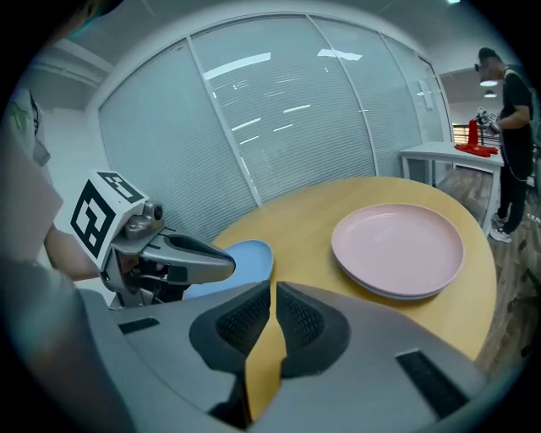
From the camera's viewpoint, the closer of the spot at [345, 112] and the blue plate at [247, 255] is the blue plate at [247, 255].
